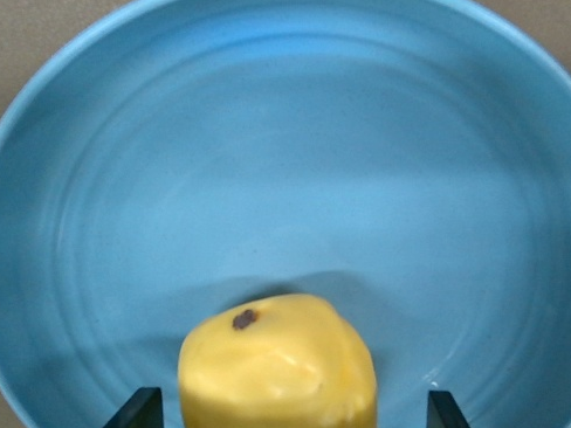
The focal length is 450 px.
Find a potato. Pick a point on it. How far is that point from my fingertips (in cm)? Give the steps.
Where the fingertips would meet: pixel (299, 400), depth ≈ 16.4 cm
Potato: pixel (280, 404), depth ≈ 11.7 cm
Ahead = object depth − fingertip depth = 11.7 − 16.4 = -4.7 cm
Right of the fingertips ≈ -0.2 cm
Down from the fingertips ≈ -1.6 cm
Distance = √(ahead² + right² + down²) = √((-4.7)² + (-0.2)² + (-1.6)²) = 5.0 cm
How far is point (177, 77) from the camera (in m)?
0.121
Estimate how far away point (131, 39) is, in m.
0.110
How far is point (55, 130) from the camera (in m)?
0.120
